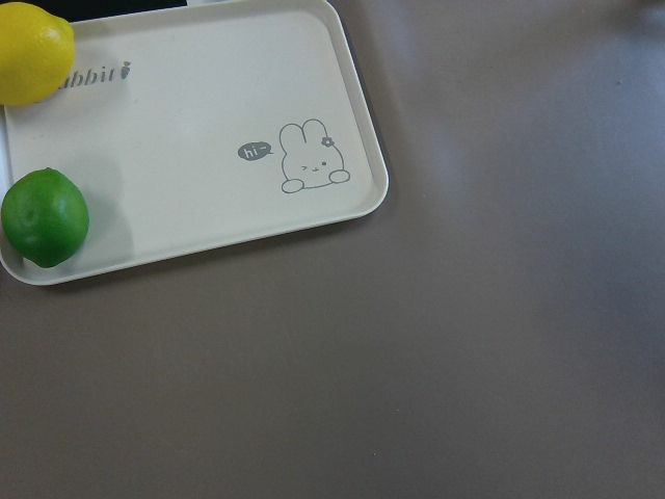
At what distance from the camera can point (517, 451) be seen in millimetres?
377

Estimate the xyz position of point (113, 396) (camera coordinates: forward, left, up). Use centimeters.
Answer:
(35.2, 16.0, -10.5)

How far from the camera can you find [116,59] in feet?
1.366

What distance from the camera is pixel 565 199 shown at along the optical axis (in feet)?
1.427

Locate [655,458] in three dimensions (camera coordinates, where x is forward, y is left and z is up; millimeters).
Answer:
(387, -260, -167)

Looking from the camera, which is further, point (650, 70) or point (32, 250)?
point (650, 70)

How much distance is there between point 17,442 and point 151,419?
9.2 centimetres

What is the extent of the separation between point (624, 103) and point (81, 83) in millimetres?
500

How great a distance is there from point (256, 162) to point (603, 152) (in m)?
0.321

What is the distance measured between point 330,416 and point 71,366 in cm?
19.5

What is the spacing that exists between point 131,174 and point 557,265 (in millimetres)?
367

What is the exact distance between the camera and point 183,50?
0.426 metres

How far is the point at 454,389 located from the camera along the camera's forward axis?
38.3 centimetres

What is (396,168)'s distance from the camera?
16.66 inches

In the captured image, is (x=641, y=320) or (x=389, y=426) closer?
(x=389, y=426)

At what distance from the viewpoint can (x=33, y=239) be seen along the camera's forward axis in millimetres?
332

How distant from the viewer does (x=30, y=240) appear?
33.3cm

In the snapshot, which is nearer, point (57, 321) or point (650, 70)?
point (57, 321)

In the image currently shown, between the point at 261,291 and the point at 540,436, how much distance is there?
24.9 centimetres

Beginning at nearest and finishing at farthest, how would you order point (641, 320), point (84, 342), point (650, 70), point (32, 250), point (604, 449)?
1. point (32, 250)
2. point (84, 342)
3. point (604, 449)
4. point (641, 320)
5. point (650, 70)

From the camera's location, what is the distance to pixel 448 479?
366 millimetres

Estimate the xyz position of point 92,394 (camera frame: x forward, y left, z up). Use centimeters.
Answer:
(35.1, 17.5, -10.3)

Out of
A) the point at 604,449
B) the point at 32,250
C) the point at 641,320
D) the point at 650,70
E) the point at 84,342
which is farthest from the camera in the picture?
the point at 650,70
